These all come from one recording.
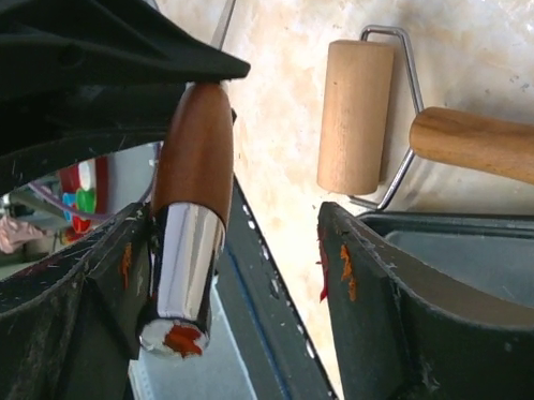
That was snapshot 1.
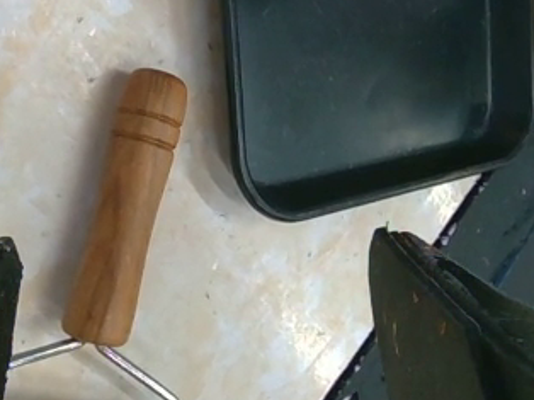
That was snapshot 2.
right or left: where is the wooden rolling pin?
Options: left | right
left
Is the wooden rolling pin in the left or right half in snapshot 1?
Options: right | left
right
